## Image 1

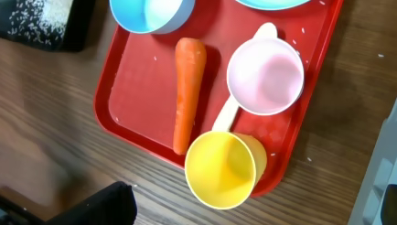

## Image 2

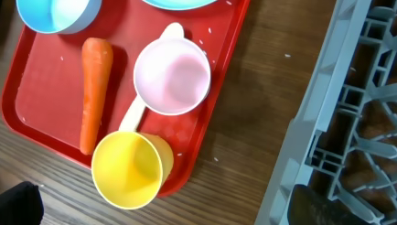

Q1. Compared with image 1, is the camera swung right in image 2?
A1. Yes.

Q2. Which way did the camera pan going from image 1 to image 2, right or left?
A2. Right.

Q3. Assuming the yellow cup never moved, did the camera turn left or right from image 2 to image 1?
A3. Left.

